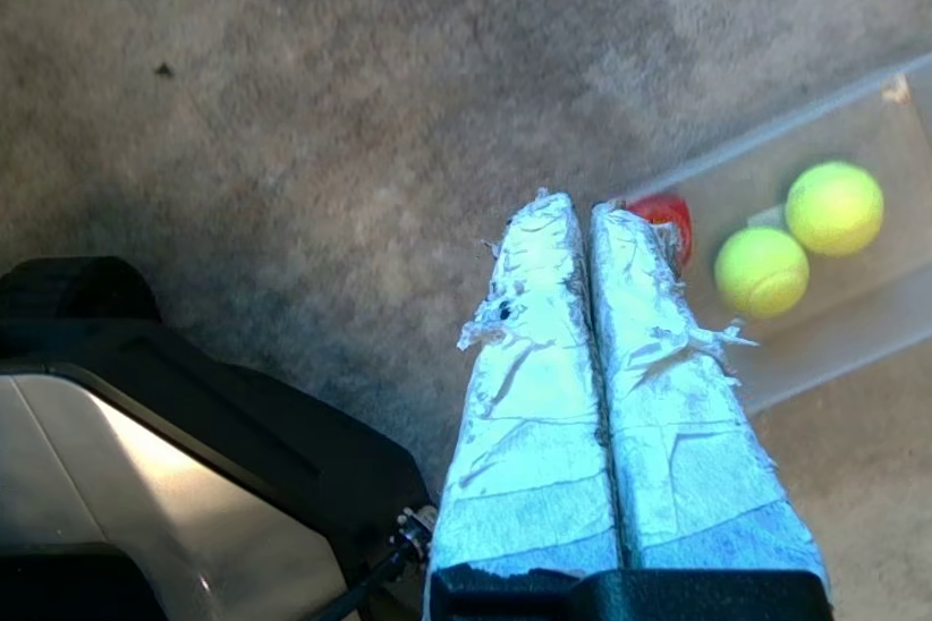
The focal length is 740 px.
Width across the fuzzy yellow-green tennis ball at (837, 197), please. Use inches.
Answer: 2.5 inches.
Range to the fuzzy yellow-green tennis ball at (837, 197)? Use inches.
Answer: 19.4 inches.
